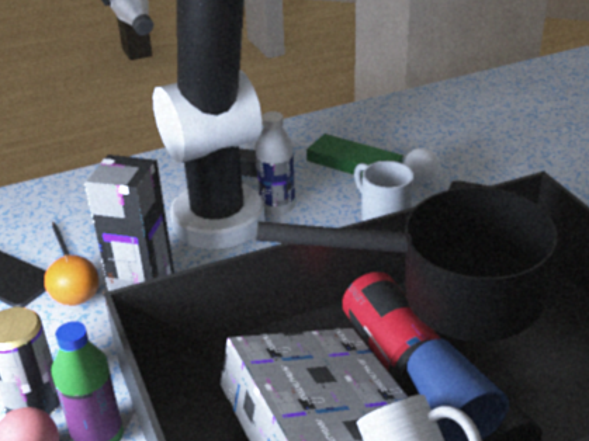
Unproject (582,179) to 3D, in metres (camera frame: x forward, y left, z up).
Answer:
(1.313, -0.463, 0.067)

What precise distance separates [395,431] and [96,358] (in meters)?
0.32

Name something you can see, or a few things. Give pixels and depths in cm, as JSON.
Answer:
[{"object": "ball", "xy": [422, 165], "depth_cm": 127.8}, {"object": "jar", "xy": [387, 323], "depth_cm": 95.3}]

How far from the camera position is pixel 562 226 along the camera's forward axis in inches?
43.10

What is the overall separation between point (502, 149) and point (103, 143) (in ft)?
5.67

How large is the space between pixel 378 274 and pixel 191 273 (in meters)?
0.23

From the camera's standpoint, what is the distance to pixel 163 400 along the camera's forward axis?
3.145 feet

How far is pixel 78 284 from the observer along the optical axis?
1.07m

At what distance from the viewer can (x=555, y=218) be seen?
3.625ft

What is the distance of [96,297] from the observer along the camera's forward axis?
1.12 m

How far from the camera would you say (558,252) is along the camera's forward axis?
3.668ft

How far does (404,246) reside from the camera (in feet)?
3.04

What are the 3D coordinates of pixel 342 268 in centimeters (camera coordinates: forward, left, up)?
(105.6, -6.1, -6.2)

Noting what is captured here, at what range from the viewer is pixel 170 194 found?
1314mm
